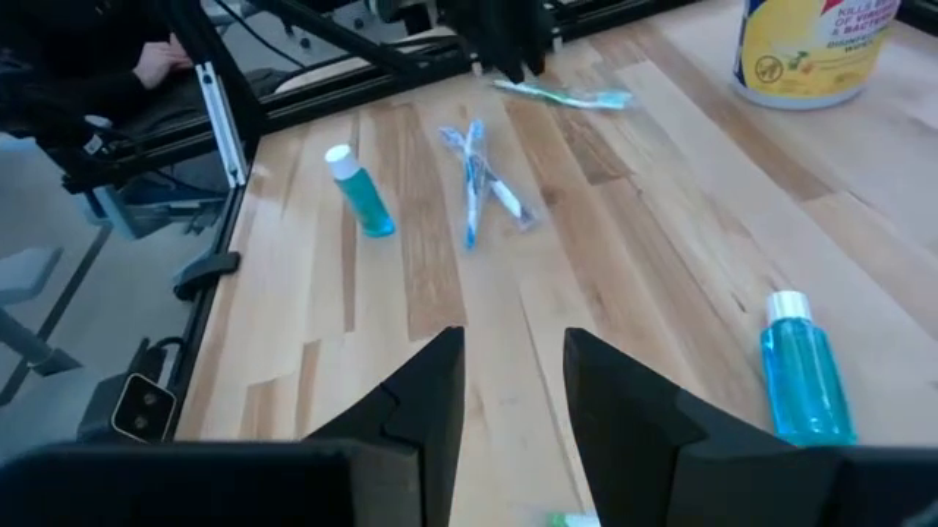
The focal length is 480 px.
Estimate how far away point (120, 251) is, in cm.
214.3
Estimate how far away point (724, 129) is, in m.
0.432
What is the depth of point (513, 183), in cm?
45.4
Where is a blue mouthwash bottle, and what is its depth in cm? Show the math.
Position in the image: (353, 180)
Endpoints: (335, 147), (383, 234)
Size in pixels = sqrt((383 - 335)^2 + (234 - 147)^2) = 99 px
Actual size ≈ 8.9 cm
Depth = focal length * actual size / size in pixels = 480 * 8.9 / 99 = 43.2 cm
